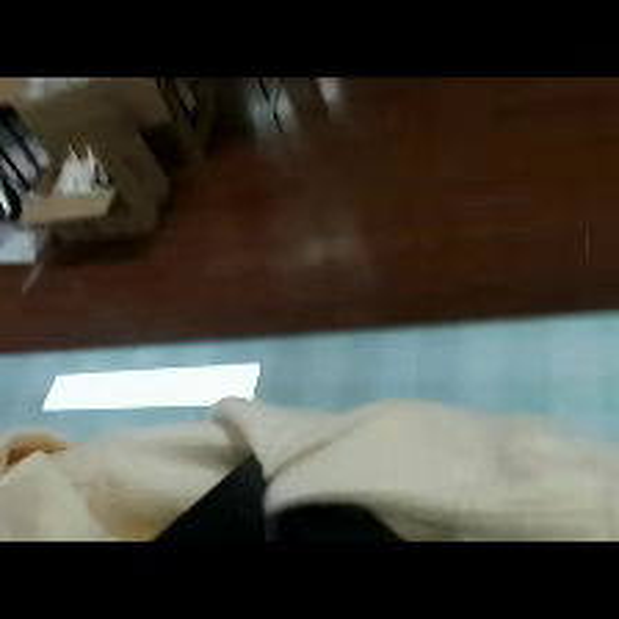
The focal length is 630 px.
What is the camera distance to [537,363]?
53.5 centimetres

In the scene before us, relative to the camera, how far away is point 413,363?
0.58 metres

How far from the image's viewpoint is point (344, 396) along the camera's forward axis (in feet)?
1.93

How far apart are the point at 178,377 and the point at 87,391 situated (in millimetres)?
119

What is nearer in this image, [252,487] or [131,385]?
[252,487]

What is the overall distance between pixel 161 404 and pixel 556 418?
0.39 metres

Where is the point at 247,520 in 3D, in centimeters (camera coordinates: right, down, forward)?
(-0.5, 4.0, 14.2)

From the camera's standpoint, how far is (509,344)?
1.813 feet

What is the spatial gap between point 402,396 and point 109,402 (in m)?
0.33

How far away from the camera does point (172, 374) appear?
698 millimetres

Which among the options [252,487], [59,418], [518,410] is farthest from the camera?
[59,418]

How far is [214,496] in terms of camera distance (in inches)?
6.09

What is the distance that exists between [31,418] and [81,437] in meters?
0.09

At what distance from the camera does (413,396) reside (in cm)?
56.2

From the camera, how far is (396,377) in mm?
576

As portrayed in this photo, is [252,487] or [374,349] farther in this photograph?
[374,349]

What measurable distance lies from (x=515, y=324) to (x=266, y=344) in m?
0.24

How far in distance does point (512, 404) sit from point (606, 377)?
0.242 ft

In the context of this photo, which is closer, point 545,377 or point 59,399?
point 545,377

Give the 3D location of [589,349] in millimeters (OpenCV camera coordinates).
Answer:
(264, 5, 523)

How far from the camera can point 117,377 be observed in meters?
0.73

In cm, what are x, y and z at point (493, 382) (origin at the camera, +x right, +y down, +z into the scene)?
(19.1, 3.3, 53.9)

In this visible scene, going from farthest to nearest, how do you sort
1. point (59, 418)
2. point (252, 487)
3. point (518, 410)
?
point (59, 418)
point (518, 410)
point (252, 487)
